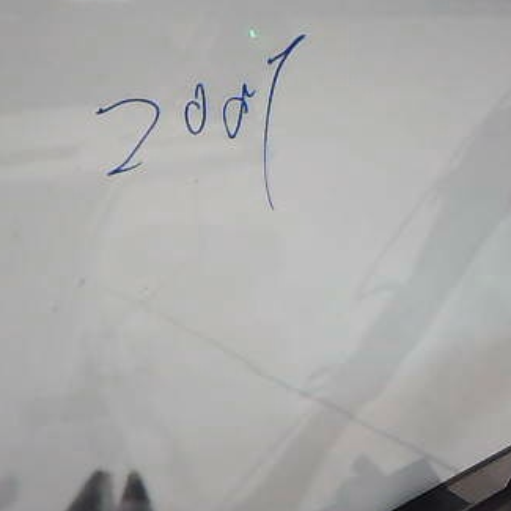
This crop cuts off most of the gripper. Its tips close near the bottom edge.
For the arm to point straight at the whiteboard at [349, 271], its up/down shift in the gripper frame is 14.3 centimeters down.
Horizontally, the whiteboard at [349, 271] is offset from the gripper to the right.
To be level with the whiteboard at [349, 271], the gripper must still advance 27.1 centimeters.
